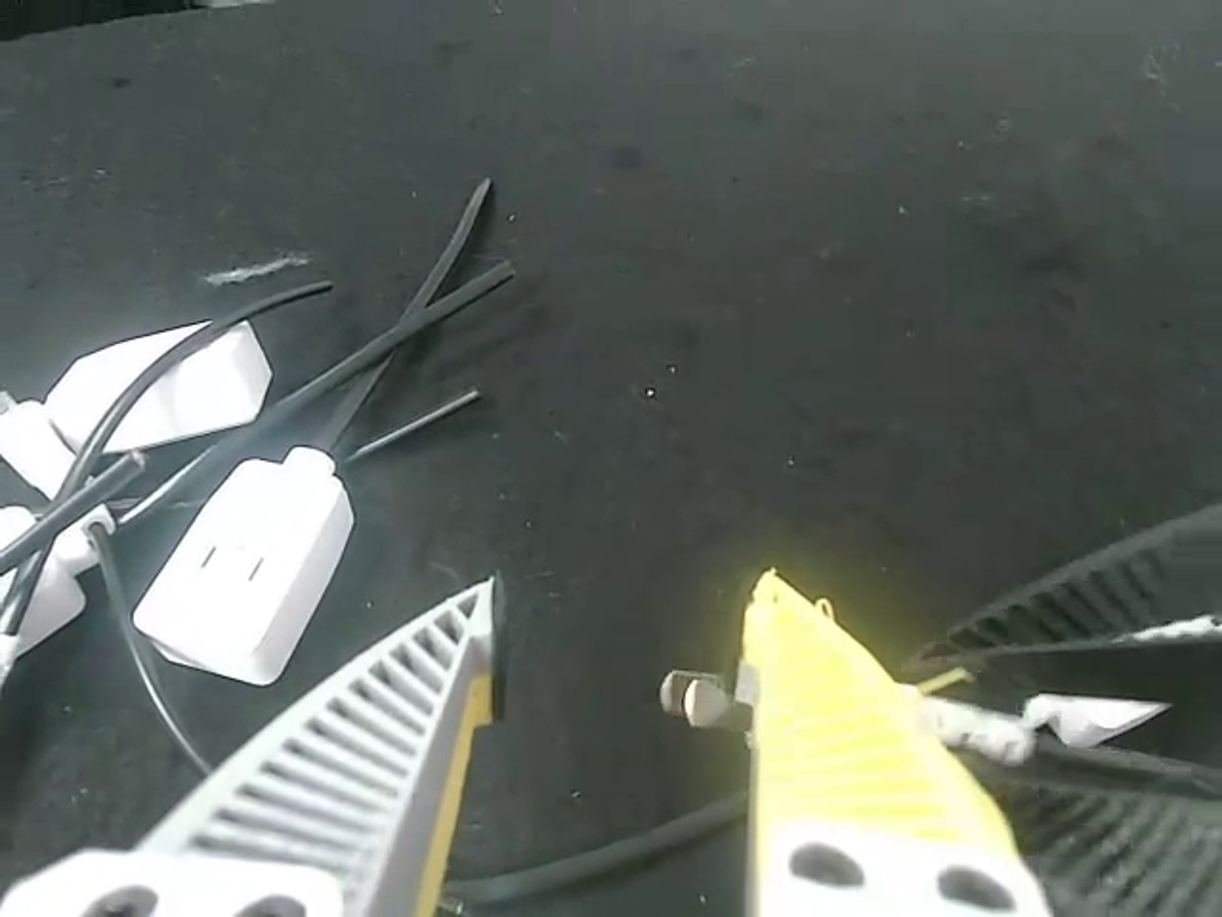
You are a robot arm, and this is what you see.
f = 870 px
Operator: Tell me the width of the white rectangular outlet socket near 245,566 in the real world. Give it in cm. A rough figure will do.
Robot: Close to 3 cm.
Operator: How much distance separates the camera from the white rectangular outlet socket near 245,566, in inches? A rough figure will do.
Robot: Depth: 8 in.
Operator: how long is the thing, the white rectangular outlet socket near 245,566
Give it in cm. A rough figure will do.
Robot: It measures roughly 6 cm.
